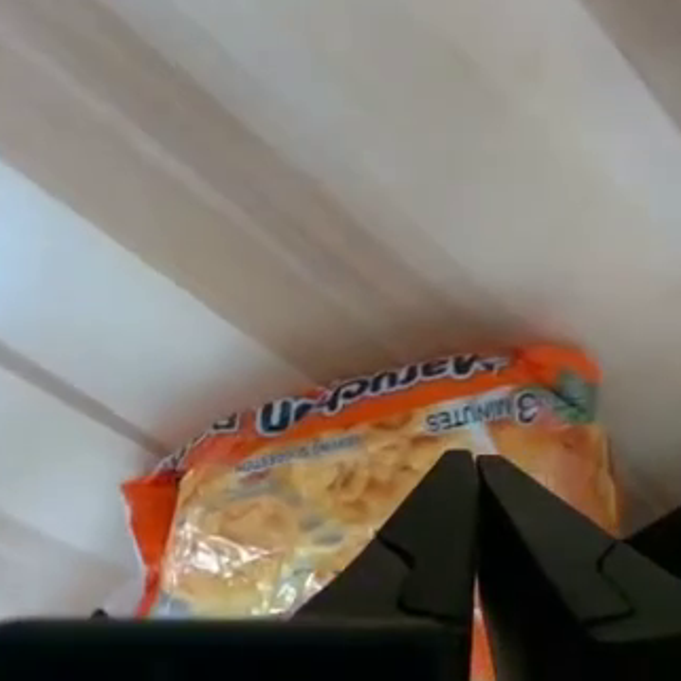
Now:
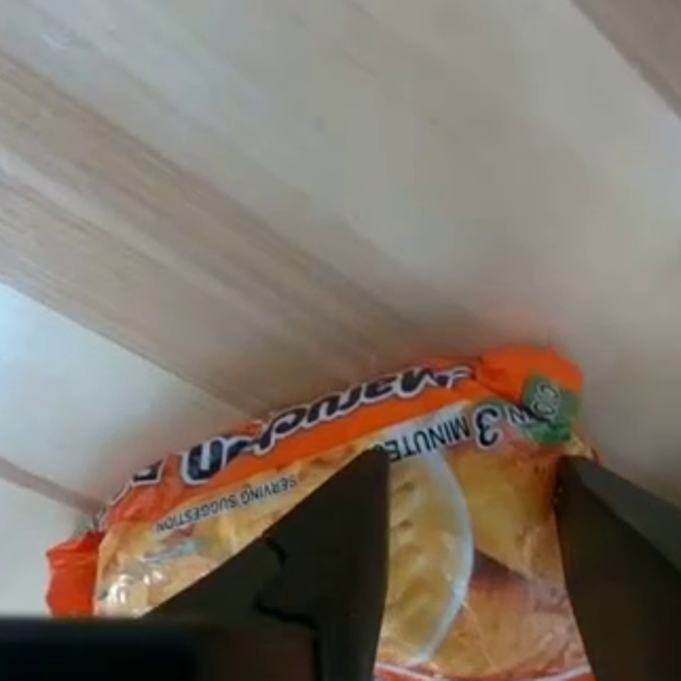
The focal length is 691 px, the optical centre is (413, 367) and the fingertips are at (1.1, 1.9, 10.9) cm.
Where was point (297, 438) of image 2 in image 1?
[361, 404]
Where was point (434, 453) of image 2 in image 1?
[480, 425]
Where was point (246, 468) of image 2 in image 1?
[315, 425]
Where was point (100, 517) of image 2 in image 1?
[179, 456]
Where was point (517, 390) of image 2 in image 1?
[552, 380]
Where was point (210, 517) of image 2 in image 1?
[283, 463]
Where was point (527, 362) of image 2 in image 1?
[560, 359]
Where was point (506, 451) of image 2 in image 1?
[541, 428]
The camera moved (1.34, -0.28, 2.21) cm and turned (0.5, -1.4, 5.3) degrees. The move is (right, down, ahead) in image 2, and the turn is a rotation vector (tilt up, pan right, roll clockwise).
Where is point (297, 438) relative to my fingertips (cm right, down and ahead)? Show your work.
In image 1: (361, 404)
Lens distortion: small
With the camera's turn undone = (361, 404) rotated by (-0.5, 1.4, -5.3) degrees = (382, 414)
Shift in x = 382 - 297 = 85 px
Pixels from centre = 382 - 413 = -31 px
Depth = (focal length * move right - pixels from centre * move ahead) / shift = (691 * 1.34 - (-31) * 2.21) / 85 = (925.94 - (-68.51)) / 85 = 994.45 / 85 = 11.7 cm
Right of the camera = (x - centre x) * depth / focal length = (297 - 413) * 11.7 / 691 = -2.0 cm
Down from the camera = (y - centre y) * depth / focal length = (438 - 367) * 11.7 / 691 = 1.2 cm
From the fingertips = (right, down, depth) - fingertips = (-2.0, 1.2, 11.7) - (1.1, 1.9, 10.9) = (-3.1, -0.7, 0.8) cm
If I closed now, would that point be between the fingertips? maybe
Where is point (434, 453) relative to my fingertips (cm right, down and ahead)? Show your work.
In image 1: (480, 425)
Lens distortion: small
With the camera's turn undone = (480, 425) rotated by (-0.5, 1.4, -5.3) degrees = (502, 424)
Shift in x = 502 - 434 = 68 px
Pixels from centre = 502 - 413 = 89 px
Depth = (focal length * move right - pixels from centre * move ahead) / shift = (691 * 1.34 - 89 * 2.21) / 68 = (925.94 - 196.69) / 68 = 729.25 / 68 = 10.7 cm
Right of the camera = (x - centre x) * depth / focal length = (434 - 413) * 10.7 / 691 = 0.3 cm
Down from the camera = (y - centre y) * depth / focal length = (453 - 367) * 10.7 / 691 = 1.3 cm
From the fingertips = (right, down, depth) - fingertips = (0.3, 1.3, 10.7) - (1.1, 1.9, 10.9) = (-0.8, -0.6, -0.2) cm
If I closed now, would that point be between the fingertips? yes
